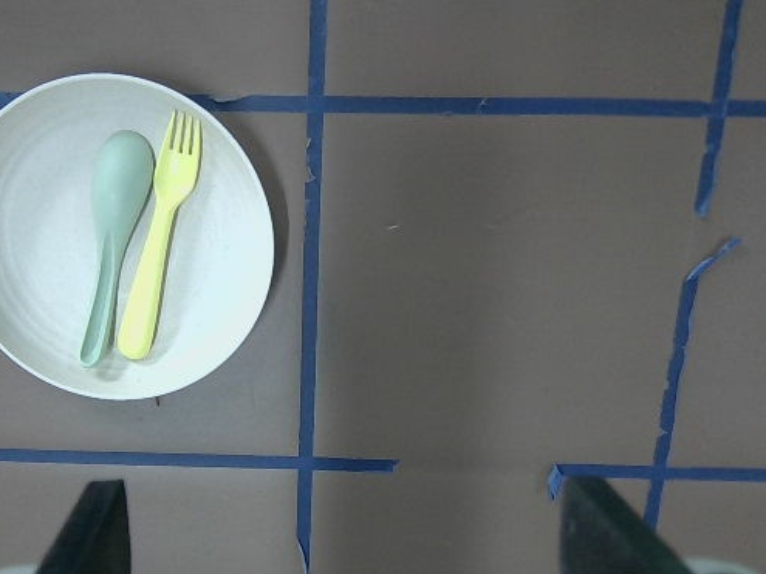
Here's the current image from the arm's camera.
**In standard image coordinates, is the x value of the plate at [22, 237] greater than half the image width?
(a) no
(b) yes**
a

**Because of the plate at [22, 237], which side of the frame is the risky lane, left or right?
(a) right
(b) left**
b

